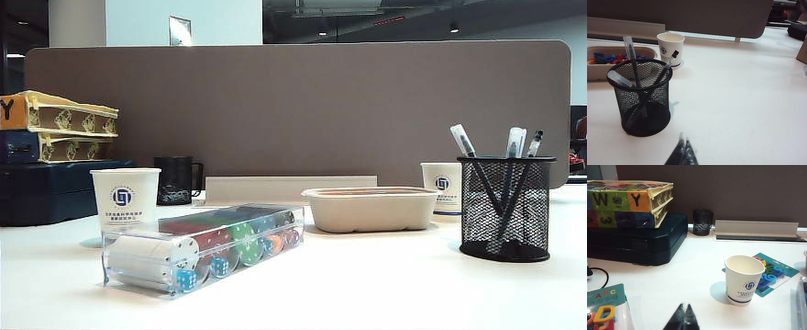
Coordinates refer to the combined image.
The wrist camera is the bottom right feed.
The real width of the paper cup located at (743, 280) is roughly 6.4 cm.
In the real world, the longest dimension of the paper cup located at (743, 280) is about 10.0 cm.
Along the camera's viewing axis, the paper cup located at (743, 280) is 28.1 cm out.
